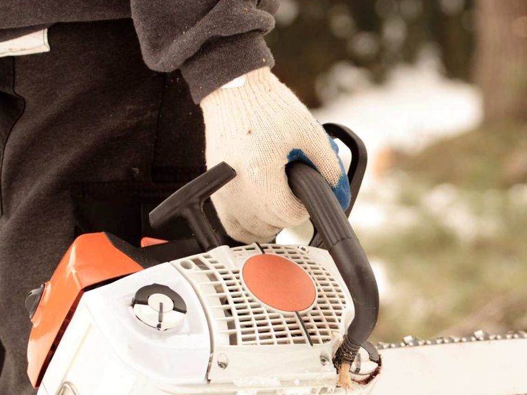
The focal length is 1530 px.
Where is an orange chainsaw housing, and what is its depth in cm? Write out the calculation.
Location: (68, 292)
Edges: (27, 375), (111, 236)
Apparent span = √((111 − 27)² + (375 − 236)²) = 162 px
Real span ≈ 13.9 cm
Distance from the camera = focal length × real span / apparent span = 1530 × 13.9 / 162 = 131.3 cm
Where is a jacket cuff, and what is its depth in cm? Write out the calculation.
Location: (225, 63)
Edges: (186, 81), (263, 44)
Apparent span = √((263 − 186)² + (81 − 44)²) = 85 px
Real span ≈ 7.4 cm
Distance from the camera = focal length × real span / apparent span = 1530 × 7.4 / 85 = 133.2 cm
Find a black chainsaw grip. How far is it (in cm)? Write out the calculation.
Location: (339, 252)
Edges: (308, 164), (367, 340)
Apparent span = √((367 − 308)² + (340 − 164)²) = 186 px
Real span ≈ 15.8 cm
Distance from the camera = focal length × real span / apparent span = 1530 × 15.8 / 186 = 130.0 cm
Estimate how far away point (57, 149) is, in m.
1.382
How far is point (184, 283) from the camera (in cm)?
128.3
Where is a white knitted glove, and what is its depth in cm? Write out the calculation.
Location: (265, 155)
Edges: (252, 72), (277, 235)
Apparent span = √((277 − 252)² + (235 − 72)²) = 165 px
Real span ≈ 14.3 cm
Distance from the camera = focal length × real span / apparent span = 1530 × 14.3 / 165 = 132.6 cm
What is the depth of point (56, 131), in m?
1.384
